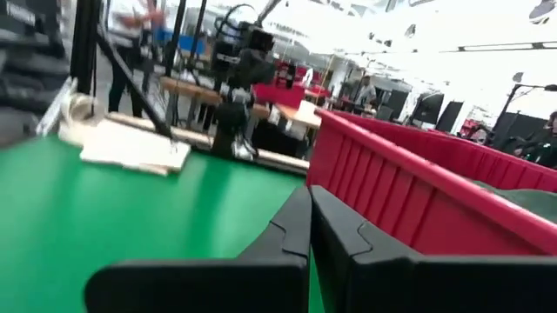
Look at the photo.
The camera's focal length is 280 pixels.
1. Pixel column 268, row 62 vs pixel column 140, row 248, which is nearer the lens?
pixel column 140, row 248
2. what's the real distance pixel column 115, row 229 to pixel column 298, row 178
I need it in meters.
0.549 m
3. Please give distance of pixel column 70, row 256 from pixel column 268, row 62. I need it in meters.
0.462 m
